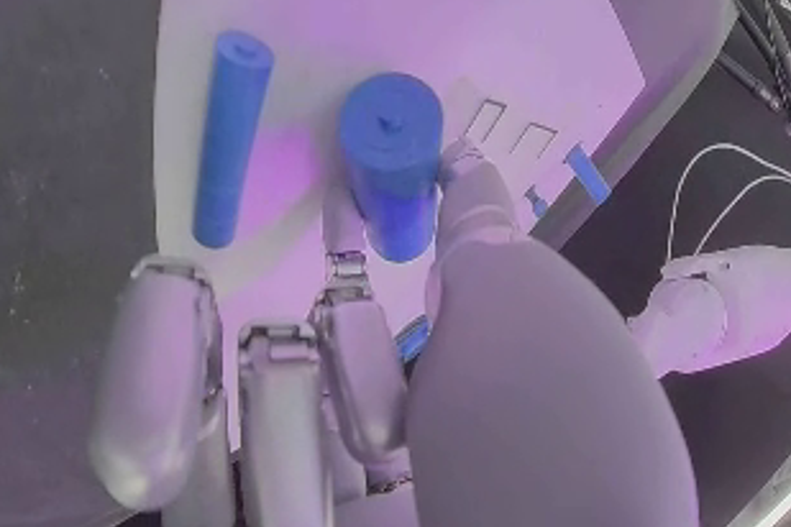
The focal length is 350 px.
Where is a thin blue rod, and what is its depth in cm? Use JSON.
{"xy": [226, 131], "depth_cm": 7.1}
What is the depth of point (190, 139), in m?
0.08
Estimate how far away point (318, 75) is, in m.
0.09
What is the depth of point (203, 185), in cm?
7.9
